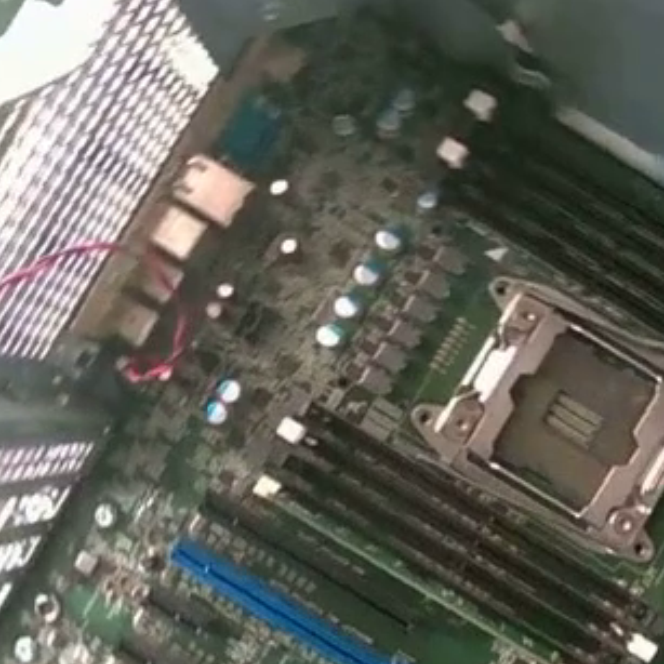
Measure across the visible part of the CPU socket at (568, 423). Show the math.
Real span ≈ 7.6 cm
Opposite edges: (521, 505), (623, 329)
Span in pixels = √((623 − 521)² + (505 − 329)²) = 203 px
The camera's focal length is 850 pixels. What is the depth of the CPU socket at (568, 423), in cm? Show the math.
Depth = focal length × real span / span in pixels = 850 × 7.6 / 203 = 31.8 cm
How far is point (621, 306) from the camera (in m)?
0.321
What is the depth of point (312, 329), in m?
0.322
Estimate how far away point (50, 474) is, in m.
0.288
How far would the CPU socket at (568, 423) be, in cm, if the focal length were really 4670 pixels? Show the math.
Depth = focal length × real span / span in pixels = 4670 × 7.6 / 203 = 174.8 cm
